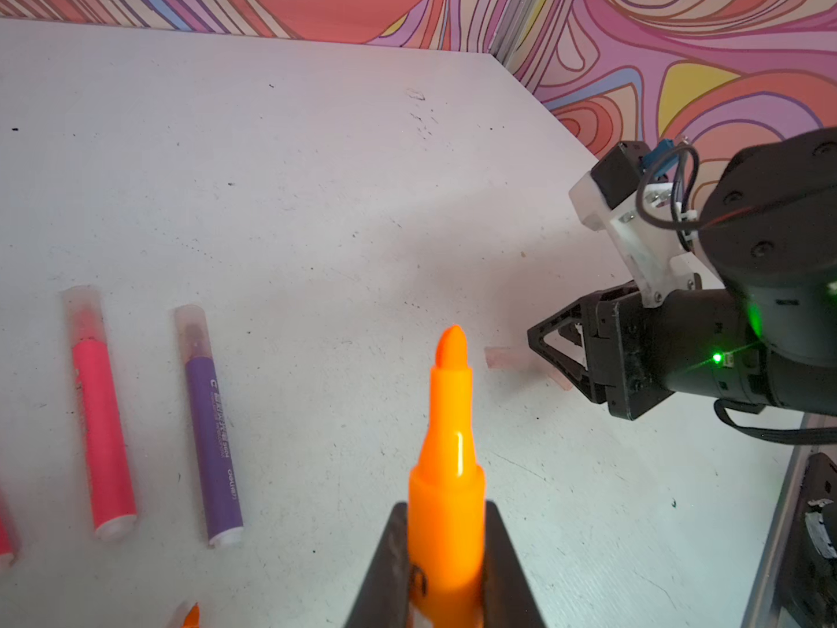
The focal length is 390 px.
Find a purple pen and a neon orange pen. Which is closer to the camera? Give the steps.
Purple pen: pixel (211, 423), depth ≈ 21.3 cm
Neon orange pen: pixel (449, 447), depth ≈ 7.1 cm
Depths: 7.1 < 21.3
Answer: neon orange pen
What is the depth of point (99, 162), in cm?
29.1
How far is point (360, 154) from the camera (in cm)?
42.0
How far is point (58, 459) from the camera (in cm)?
18.9
